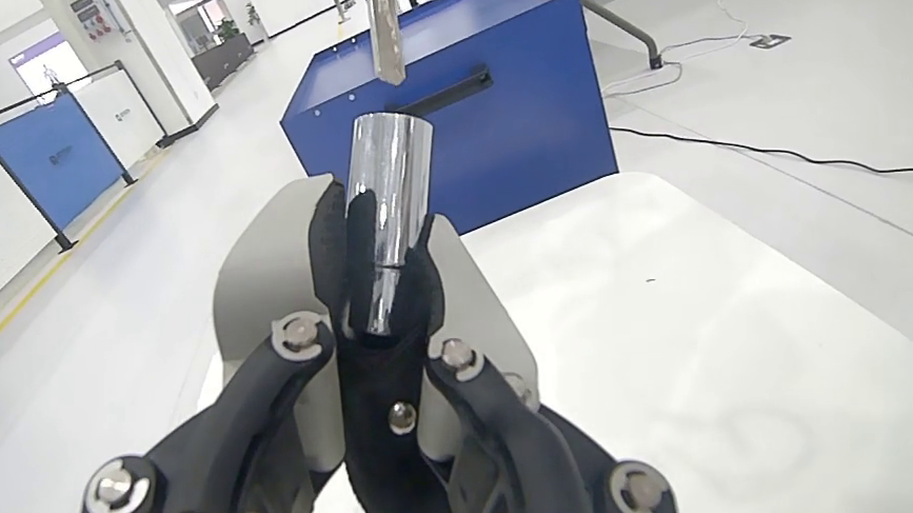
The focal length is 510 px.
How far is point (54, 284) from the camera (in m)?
3.44
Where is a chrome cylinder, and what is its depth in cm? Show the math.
Position in the image: (386, 212)
Endpoints: (380, 330), (393, 114)
Size in pixels = sqrt((393 - 380)^2 + (330 - 114)^2) = 216 px
Real size: about 5.0 cm
Depth = focal length * real size / size in pixels = 510 * 5.0 / 216 = 11.8 cm
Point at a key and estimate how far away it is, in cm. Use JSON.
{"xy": [380, 27], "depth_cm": 12.5}
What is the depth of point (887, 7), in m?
1.95
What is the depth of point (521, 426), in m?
0.08
